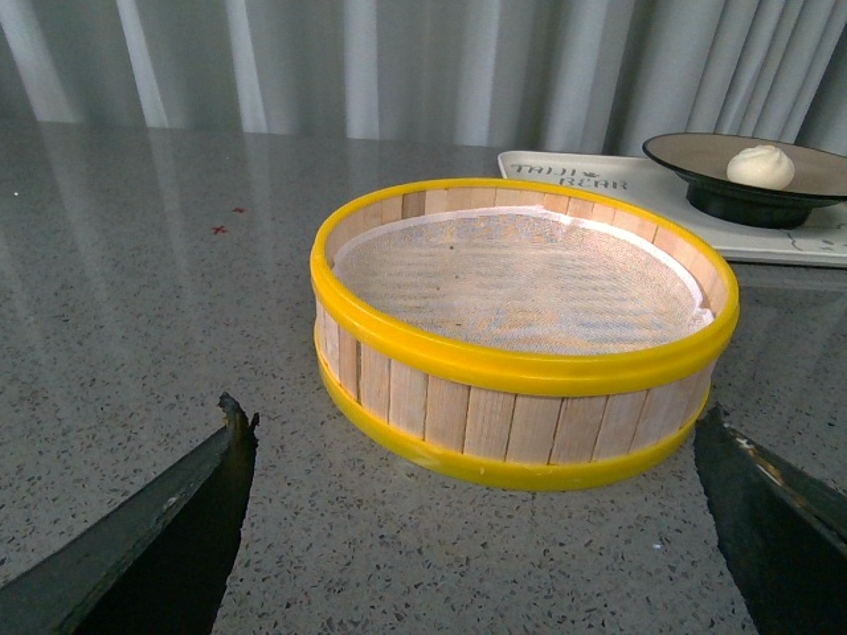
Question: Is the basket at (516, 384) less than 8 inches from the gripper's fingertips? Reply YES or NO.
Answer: YES

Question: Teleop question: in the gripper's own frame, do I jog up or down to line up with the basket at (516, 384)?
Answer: down

